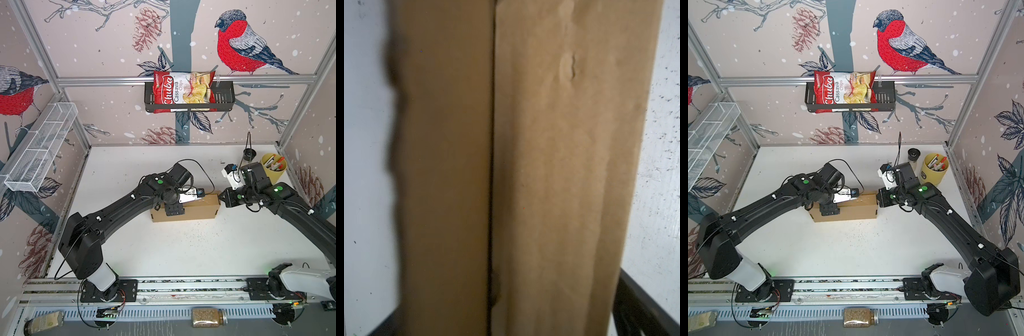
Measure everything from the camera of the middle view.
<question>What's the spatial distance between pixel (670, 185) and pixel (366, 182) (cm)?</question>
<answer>46.3</answer>
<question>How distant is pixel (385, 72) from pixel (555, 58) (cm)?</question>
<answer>34.2</answer>
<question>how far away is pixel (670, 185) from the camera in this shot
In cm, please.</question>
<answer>18.6</answer>
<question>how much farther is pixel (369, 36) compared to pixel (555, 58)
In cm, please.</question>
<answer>25.1</answer>
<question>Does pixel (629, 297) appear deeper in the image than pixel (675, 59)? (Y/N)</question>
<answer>N</answer>
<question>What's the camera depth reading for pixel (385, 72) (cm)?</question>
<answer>31.0</answer>
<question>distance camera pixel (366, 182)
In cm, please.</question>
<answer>37.5</answer>
